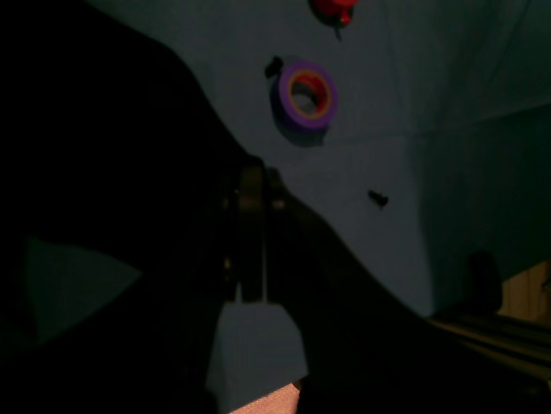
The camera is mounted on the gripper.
straight-line distance the point at x=425, y=91 to the purple tape roll @ x=305, y=98 ... 14.6 centimetres
the purple tape roll @ x=305, y=98 range from camera ... 24.4 centimetres
range to the point at x=319, y=16 ... 25.7 centimetres
depth at the point at x=425, y=91 ... 31.6 centimetres
